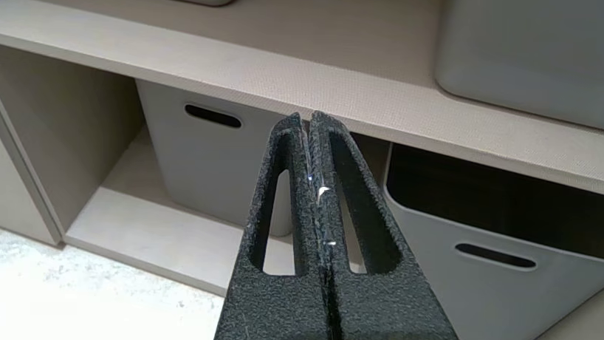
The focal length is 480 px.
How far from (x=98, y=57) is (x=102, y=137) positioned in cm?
37.9

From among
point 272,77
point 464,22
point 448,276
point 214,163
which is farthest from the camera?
point 214,163

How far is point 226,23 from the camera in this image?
498 mm

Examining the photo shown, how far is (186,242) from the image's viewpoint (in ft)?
2.61

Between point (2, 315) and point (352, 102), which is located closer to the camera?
point (352, 102)

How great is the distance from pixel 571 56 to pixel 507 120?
0.245ft

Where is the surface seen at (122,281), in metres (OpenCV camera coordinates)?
(-0.297, 0.182, 0.778)

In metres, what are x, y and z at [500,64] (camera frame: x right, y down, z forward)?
(0.162, -0.087, 0.403)

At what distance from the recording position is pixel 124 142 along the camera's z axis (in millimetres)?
881

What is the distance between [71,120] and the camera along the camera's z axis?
699 millimetres

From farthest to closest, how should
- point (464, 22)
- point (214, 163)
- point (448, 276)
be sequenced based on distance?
point (214, 163), point (448, 276), point (464, 22)

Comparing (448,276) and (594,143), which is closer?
(594,143)

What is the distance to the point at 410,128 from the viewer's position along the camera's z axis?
42.1cm

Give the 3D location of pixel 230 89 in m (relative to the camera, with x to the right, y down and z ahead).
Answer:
(-0.068, -0.075, 0.436)

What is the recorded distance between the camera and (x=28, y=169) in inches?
25.30

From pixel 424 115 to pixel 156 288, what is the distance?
1.786ft

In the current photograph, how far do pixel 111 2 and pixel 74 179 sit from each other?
35.4cm

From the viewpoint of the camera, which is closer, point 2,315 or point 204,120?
point 204,120

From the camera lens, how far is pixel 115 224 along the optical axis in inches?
31.55

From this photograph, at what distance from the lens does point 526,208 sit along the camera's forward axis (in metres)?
0.75

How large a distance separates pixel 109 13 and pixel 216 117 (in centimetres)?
19.1

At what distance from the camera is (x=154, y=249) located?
0.78 m

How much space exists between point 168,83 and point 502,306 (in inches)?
18.34
